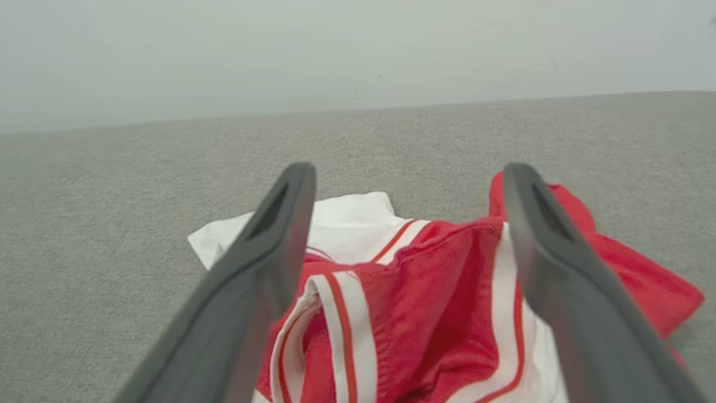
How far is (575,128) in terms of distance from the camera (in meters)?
0.39

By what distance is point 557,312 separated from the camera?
0.257 feet

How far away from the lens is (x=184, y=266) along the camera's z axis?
1.059 ft

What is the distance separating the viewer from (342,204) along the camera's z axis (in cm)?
32.4

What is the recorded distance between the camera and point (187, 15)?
0.61 meters

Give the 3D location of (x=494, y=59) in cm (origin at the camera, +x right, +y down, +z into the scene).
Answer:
(17.6, -18.5, 58.7)

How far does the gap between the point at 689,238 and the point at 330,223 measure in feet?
0.74

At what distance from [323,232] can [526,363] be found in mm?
151

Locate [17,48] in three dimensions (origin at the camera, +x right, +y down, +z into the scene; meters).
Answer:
(-0.476, -0.215, 0.675)

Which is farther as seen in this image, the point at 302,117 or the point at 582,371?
the point at 302,117

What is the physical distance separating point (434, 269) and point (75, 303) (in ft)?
0.79

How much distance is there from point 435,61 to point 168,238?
402 mm

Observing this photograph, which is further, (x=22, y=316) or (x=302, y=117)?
(x=302, y=117)

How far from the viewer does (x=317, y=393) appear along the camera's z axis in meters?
0.20

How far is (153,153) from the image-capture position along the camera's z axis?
17.95 inches

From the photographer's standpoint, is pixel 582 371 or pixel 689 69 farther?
pixel 689 69

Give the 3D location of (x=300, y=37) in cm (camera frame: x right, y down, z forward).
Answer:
(-7.5, -21.4, 60.6)

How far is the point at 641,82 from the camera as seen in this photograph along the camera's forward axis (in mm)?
575

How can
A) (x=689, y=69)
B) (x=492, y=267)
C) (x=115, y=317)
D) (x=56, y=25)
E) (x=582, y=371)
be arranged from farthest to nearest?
1. (x=56, y=25)
2. (x=689, y=69)
3. (x=115, y=317)
4. (x=492, y=267)
5. (x=582, y=371)

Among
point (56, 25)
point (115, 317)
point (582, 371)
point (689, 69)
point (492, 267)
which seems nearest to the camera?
point (582, 371)

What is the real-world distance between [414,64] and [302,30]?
15.1cm

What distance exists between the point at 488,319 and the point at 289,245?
0.14 metres

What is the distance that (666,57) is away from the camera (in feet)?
1.80
